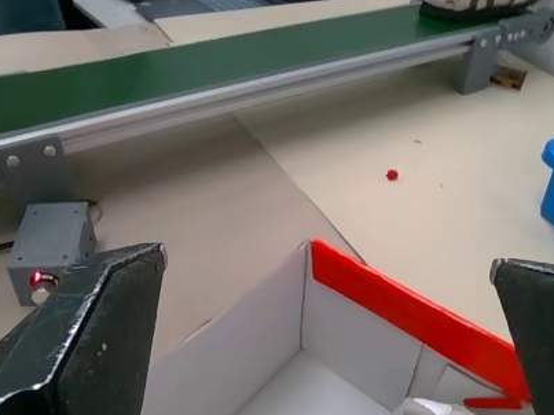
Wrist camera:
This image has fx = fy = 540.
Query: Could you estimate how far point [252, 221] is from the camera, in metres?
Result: 0.40 m.
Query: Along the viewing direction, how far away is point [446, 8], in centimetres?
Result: I'd estimate 58 cm.
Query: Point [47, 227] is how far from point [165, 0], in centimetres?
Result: They're about 85 cm apart.
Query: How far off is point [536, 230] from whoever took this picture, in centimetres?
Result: Estimated at 41 cm.
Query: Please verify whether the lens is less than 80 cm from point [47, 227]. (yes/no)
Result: yes
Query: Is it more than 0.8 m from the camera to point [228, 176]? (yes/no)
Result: no
